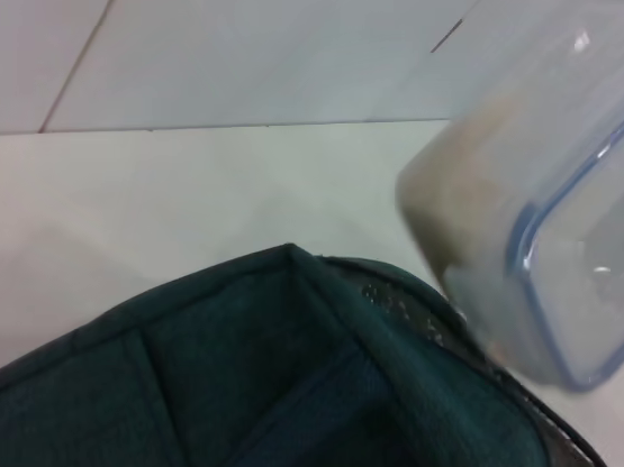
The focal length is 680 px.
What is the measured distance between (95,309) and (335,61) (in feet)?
0.995

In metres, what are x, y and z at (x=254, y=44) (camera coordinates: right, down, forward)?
(-0.042, -0.138, 0.499)

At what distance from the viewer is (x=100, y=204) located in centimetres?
45.2

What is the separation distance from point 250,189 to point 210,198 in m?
0.046

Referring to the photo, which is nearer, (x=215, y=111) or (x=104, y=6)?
(x=104, y=6)

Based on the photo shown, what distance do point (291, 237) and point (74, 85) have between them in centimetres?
20.4

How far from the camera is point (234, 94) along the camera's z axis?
544 millimetres

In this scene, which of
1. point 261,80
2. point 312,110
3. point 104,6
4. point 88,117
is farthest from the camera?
point 312,110

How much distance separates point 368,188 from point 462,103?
26.3 centimetres

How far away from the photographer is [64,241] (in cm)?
41.8

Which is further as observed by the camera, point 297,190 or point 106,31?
point 297,190

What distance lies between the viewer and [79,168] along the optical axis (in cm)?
45.8

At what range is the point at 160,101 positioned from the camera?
49.7 centimetres

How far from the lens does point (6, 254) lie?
15.31 inches

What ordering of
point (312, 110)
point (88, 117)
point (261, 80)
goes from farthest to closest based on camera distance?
1. point (312, 110)
2. point (261, 80)
3. point (88, 117)

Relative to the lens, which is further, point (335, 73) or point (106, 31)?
point (335, 73)

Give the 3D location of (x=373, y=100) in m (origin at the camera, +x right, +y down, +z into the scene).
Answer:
(0.064, -0.138, 0.706)

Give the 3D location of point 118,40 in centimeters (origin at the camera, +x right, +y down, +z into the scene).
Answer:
(-11.7, -11.7, 41.8)

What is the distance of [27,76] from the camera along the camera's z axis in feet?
1.316

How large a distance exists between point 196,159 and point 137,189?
0.069 m

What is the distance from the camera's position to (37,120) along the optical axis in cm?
44.1

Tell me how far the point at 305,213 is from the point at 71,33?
25.3 centimetres

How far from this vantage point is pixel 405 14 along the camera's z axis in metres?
0.581
